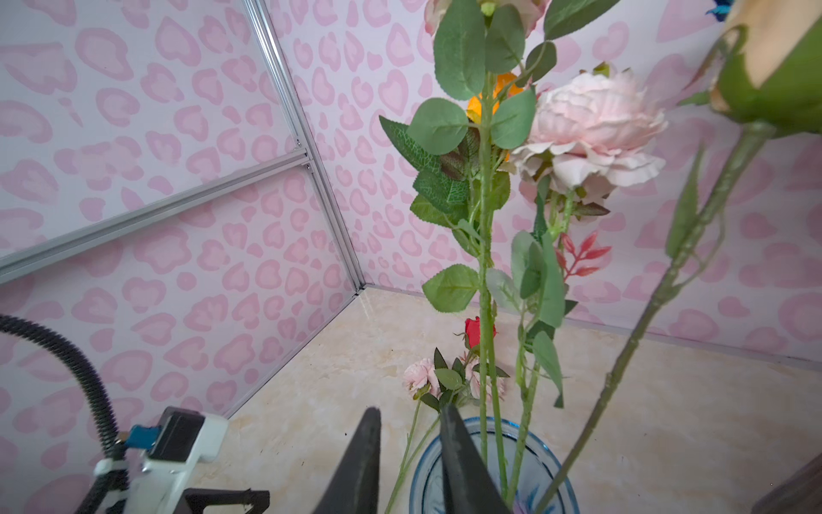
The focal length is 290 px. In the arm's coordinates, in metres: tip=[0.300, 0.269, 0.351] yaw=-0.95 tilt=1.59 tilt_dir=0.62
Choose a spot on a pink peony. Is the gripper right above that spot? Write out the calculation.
Pink peony: at (597, 120)
Spot straight below the gripper: below the picture
Gap right in the picture ≈ 0.112 m
Gap up in the picture ≈ 0.088 m
Picture right, in the arm's axes = (cos(yaw), sin(yaw)) = (cos(-0.95), sin(-0.95)) = (0.582, -0.813)
Picture up, in the arm's axes = (-sin(yaw), cos(yaw)) = (0.813, 0.582)
Move = gap right · picture right + gap up · picture up = 0.112 · (0.582, -0.813) + 0.088 · (0.813, 0.582) = (0.137, -0.040) m
Target = tip + move = (0.300, 0.269) + (0.137, -0.040) = (0.437, 0.229) m
Length of the move = √(0.137² + (-0.040)²) = 0.143 m
Lined up (within 0.02 m)? 0.143 ≥ 0.02, so no
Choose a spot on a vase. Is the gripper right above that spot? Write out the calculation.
Vase: at (540, 464)
Spot straight below the gripper: below the picture
Gap right in the picture ≈ 0.056 m
Gap up in the picture ≈ 0.052 m
Picture right, in the arm's axes = (cos(yaw), sin(yaw)) = (cos(-0.95), sin(-0.95)) = (0.582, -0.813)
Picture up, in the arm's axes = (-sin(yaw), cos(yaw)) = (0.813, 0.582)
Move = gap right · picture right + gap up · picture up = 0.056 · (0.582, -0.813) + 0.052 · (0.813, 0.582) = (0.075, -0.015) m
Target = tip + move = (0.300, 0.269) + (0.075, -0.015) = (0.375, 0.254) m
Length of the move = √(0.075² + (-0.015)²) = 0.076 m
Lined up (within 0.02 m)? 0.076 ≥ 0.02, so no
